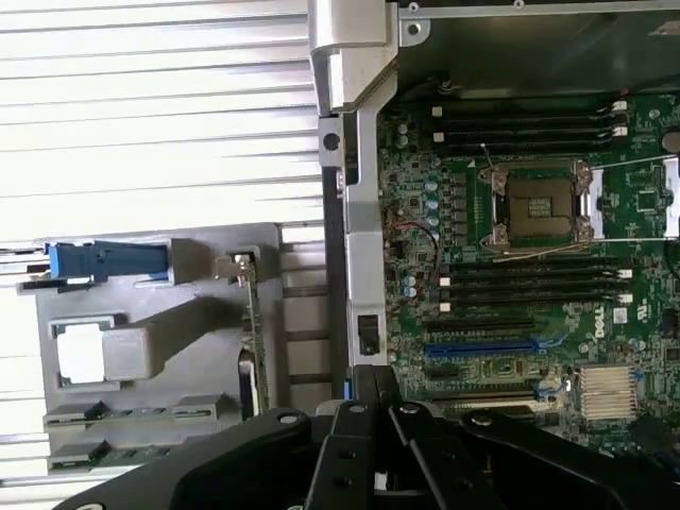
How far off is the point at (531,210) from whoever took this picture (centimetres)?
35.0 cm.
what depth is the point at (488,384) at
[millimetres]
360 mm.
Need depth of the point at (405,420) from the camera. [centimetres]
10.5 cm.
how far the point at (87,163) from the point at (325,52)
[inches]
10.5 in.
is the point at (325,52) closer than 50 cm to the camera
Yes.
